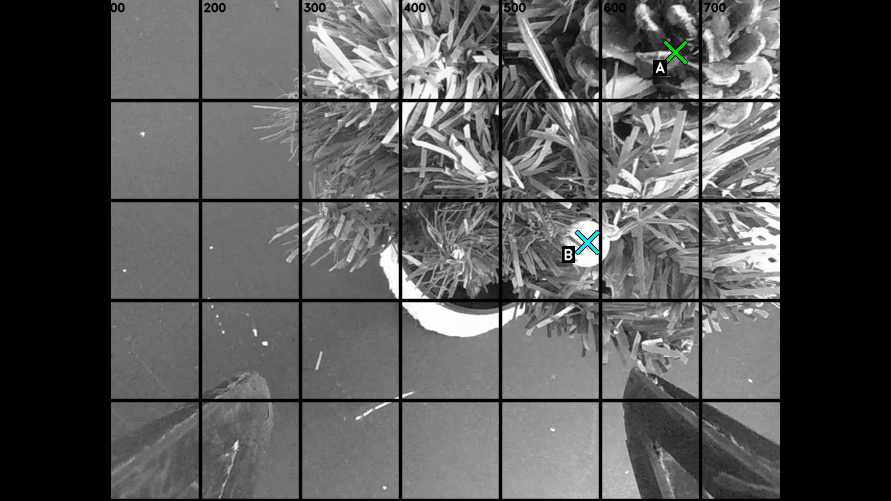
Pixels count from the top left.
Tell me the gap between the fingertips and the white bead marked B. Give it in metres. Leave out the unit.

0.066

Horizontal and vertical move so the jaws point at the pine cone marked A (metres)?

right 0.044 and up 0.072

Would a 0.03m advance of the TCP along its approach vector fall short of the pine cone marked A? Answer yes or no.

No

